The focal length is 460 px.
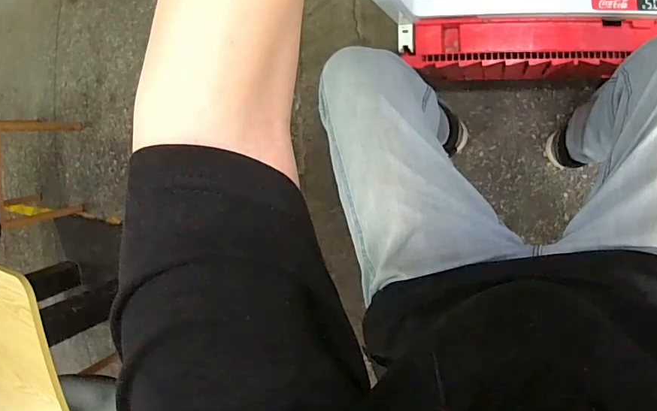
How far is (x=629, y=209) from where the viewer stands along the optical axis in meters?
0.47

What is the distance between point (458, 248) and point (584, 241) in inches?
6.15

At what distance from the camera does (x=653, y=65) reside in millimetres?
453

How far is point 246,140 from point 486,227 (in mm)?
441

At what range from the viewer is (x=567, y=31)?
0.64 m

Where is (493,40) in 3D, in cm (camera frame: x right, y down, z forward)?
(27.2, -27.2, 69.9)

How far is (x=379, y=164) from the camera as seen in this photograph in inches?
21.30

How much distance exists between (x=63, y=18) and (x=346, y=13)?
1.20m

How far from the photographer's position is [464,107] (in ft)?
3.33

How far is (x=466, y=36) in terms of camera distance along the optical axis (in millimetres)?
716

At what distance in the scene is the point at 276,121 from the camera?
204 millimetres

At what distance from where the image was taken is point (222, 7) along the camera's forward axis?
0.16 meters

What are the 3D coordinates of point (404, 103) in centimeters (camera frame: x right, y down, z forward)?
(9.2, -12.5, 55.3)

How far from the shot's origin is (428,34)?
2.390ft

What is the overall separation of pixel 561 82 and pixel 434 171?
0.62 meters

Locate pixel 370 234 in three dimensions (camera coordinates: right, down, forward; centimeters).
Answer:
(5.0, 3.5, 56.1)
